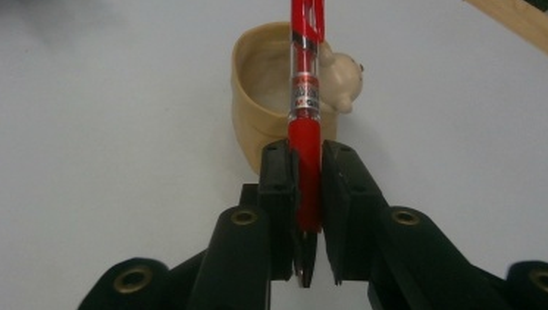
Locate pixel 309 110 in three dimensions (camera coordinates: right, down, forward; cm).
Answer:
(1.2, -1.5, 10.7)

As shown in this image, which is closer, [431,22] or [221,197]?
[221,197]

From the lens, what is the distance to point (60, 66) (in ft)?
0.922

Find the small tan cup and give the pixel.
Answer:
(287, 103)

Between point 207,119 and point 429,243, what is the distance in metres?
0.223

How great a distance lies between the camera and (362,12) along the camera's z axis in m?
0.337

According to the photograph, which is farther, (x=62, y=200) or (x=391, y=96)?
(x=391, y=96)

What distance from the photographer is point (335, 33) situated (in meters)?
0.320

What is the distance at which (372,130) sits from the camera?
0.269 m

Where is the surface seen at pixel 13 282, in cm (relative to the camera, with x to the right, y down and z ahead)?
(-16.4, 8.1, 20.1)

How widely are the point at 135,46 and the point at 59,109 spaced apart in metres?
0.088

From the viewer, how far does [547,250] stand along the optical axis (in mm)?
229

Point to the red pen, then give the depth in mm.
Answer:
[307,85], 110 mm

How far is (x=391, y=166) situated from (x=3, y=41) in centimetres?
36.3

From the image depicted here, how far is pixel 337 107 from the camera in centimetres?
16.7

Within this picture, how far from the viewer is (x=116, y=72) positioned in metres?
0.282

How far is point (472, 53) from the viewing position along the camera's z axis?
0.317 m

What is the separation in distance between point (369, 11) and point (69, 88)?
302mm

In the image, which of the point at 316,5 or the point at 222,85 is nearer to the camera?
the point at 316,5
